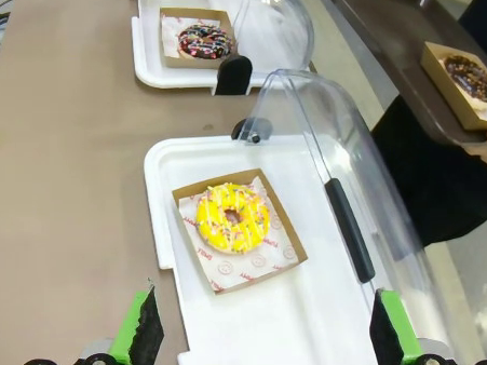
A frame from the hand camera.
the yellow donut @ (231, 212) width (centimeters)	9.0
true distance the boxed chocolate donut @ (481, 104) to the dark sprinkled donut @ (464, 71) (centimeters)	5.1
